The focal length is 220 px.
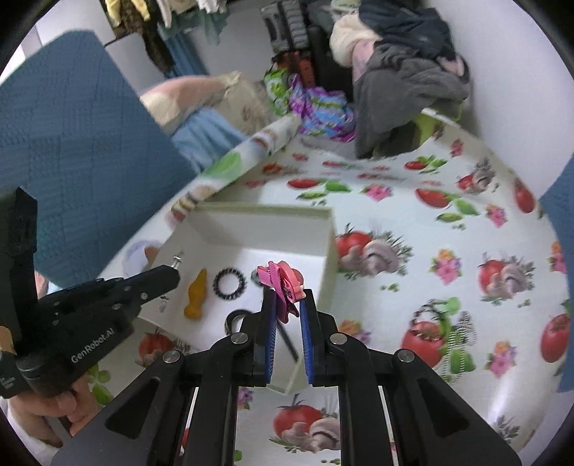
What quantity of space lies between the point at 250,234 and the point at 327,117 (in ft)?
3.41

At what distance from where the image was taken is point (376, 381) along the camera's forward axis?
54 mm

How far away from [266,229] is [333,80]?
1340mm

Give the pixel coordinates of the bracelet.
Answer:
(216, 285)

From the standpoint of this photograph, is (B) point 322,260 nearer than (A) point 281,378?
No

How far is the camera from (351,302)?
0.875 feet

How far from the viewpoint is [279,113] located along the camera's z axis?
4.098 ft

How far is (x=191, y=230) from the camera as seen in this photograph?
33.4 centimetres

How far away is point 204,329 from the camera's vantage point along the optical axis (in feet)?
0.96

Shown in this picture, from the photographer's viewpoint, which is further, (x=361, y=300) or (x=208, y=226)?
(x=208, y=226)

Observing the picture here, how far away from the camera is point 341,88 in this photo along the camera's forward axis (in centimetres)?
113.9

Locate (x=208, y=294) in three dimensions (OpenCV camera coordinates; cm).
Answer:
(-12.1, 8.6, 32.2)

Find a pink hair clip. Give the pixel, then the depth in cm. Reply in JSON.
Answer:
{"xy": [283, 281], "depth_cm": 11.9}

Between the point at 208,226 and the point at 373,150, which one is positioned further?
the point at 373,150

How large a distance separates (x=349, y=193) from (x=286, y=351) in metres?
0.27

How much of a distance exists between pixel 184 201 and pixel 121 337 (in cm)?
24.4

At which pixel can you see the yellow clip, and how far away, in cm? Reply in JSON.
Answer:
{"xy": [196, 298], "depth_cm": 31.4}

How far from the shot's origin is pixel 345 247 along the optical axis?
308 millimetres

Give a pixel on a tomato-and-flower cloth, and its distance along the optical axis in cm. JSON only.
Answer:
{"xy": [448, 222], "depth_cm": 28.2}

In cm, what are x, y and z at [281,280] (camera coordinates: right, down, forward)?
(-0.2, 2.3, 12.0)

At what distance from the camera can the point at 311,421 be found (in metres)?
0.20
